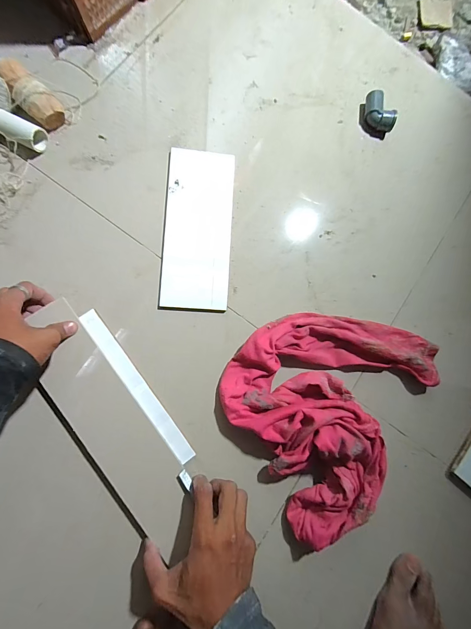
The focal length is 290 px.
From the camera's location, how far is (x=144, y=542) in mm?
379

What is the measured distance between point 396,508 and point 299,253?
438mm

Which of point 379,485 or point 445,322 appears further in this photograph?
point 445,322

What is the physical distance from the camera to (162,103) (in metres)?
0.469

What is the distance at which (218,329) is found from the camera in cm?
43.9

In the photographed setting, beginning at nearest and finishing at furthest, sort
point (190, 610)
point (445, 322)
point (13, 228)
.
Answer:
point (190, 610) → point (13, 228) → point (445, 322)

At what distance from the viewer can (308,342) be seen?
443 millimetres

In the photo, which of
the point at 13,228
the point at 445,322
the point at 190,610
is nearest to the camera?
the point at 190,610

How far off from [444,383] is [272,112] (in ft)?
1.702

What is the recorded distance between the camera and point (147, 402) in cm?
40.3

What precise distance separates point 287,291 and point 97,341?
0.288 metres

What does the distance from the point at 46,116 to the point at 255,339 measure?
1.407ft

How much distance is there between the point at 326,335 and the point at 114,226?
1.168 feet

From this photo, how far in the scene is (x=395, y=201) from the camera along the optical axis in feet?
1.615

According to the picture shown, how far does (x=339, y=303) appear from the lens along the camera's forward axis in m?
0.468

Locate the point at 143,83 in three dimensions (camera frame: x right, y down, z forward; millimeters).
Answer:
(-146, -365, 466)

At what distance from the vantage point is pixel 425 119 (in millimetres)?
515

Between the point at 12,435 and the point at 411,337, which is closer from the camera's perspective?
the point at 12,435

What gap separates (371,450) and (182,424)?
255mm

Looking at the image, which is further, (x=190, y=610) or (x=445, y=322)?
(x=445, y=322)

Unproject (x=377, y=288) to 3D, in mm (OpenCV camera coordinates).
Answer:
(230, -43, 475)

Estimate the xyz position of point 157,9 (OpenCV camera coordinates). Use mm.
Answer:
(-129, -505, 487)

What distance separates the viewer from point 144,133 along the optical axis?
18.08 inches
